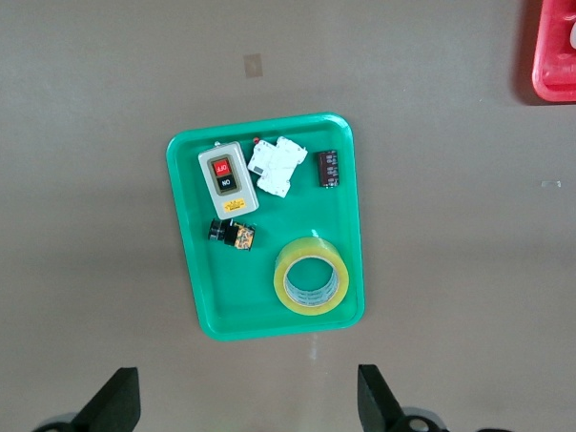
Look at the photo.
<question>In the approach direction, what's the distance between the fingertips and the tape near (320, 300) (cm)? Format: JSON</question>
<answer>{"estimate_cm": 39.7}</answer>
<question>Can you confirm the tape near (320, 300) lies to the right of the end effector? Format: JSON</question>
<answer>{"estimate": true}</answer>
